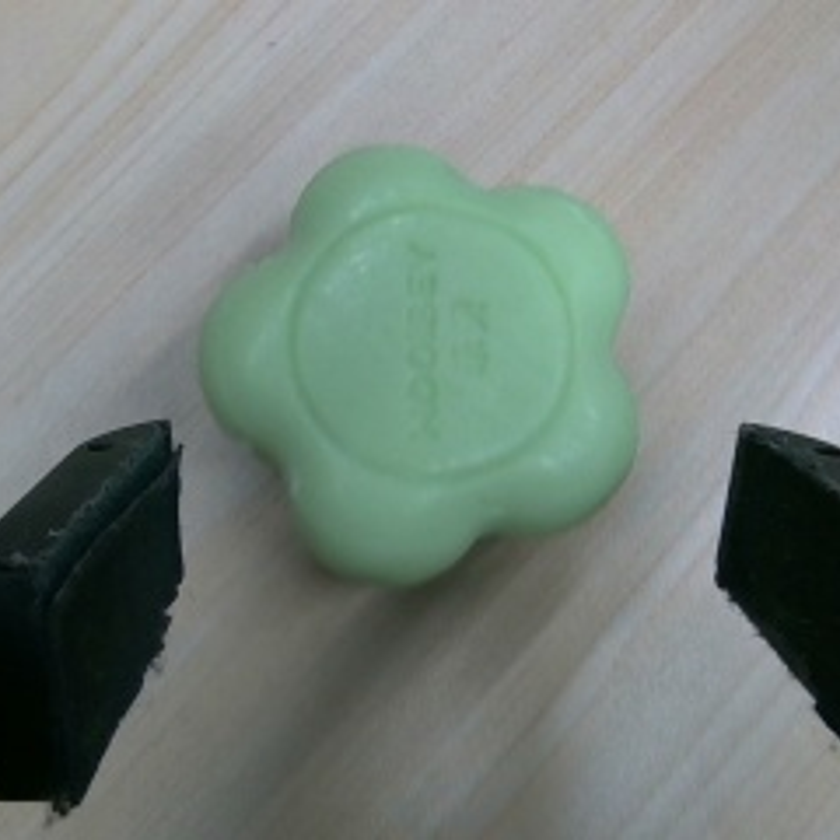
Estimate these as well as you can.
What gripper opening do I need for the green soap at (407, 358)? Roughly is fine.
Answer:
Approximately 0.06 meters.
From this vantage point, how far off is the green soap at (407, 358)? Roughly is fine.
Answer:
Approximately 0.10 meters.
